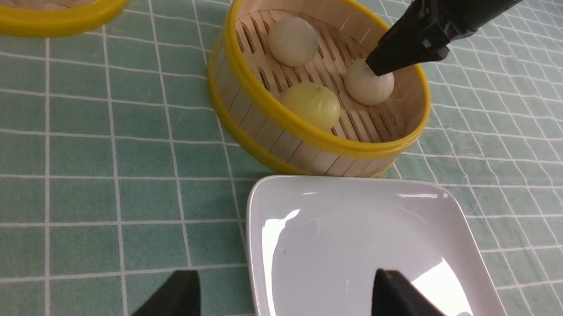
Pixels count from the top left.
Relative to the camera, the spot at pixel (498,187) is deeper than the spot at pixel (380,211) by 11.4 cm.
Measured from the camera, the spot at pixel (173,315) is 9.1 cm away.
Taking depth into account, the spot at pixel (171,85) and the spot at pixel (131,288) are 20.4 cm apart.
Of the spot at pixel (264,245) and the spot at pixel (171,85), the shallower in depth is the spot at pixel (264,245).
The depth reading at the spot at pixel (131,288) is 34.7 cm.
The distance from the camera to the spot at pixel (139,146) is 41.8 cm.
